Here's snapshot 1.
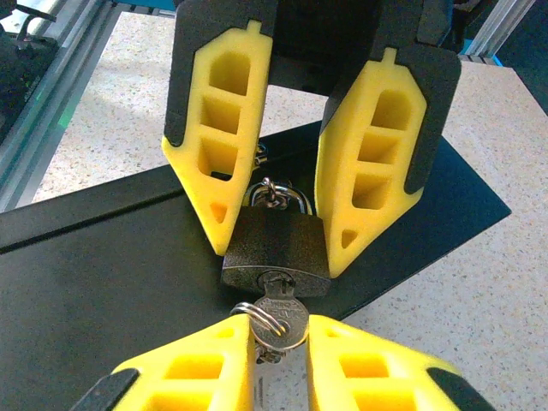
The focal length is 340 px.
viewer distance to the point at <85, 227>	123 millimeters
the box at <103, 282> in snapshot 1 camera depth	114 millimeters
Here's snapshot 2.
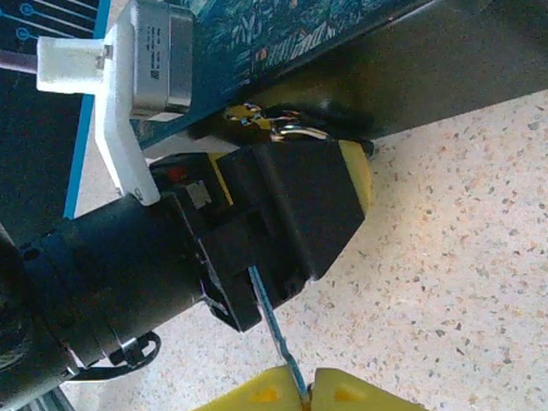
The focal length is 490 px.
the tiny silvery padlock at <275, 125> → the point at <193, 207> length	58 millimeters
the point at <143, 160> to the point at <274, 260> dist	64 millimeters
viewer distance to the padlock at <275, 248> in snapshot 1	99 millimeters
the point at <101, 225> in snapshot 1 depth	124 millimeters
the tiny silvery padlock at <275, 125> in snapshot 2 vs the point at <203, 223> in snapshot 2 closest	the point at <203, 223> in snapshot 2
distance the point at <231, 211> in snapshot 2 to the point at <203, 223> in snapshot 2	15 millimeters
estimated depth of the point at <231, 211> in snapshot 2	191 millimeters
